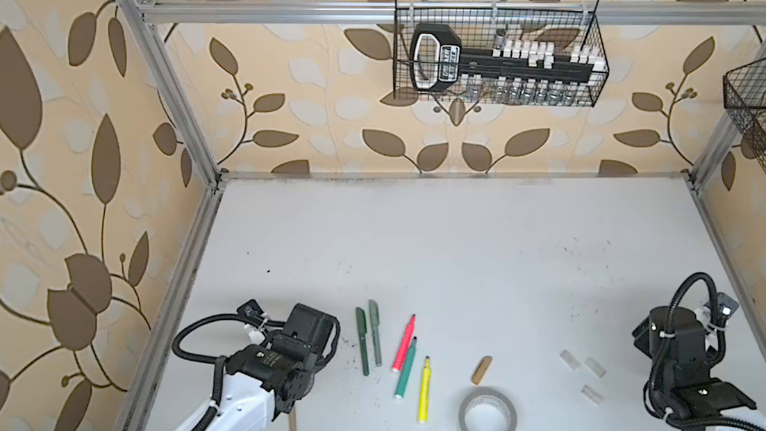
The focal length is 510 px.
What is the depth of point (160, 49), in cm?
100.0
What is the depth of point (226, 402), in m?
0.540
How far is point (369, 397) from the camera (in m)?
0.902
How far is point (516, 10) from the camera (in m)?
0.909
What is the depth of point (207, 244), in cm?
112.1
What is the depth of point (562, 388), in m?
0.898
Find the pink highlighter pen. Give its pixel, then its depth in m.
(399, 359), 0.924 m
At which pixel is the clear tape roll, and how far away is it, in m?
(488, 420), 0.863 m
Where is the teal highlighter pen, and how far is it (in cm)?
(411, 354), 93.8 cm
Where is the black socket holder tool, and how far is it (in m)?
(439, 62), 0.852 m
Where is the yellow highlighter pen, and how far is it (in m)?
(424, 392), 0.890 m
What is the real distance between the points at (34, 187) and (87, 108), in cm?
17.7
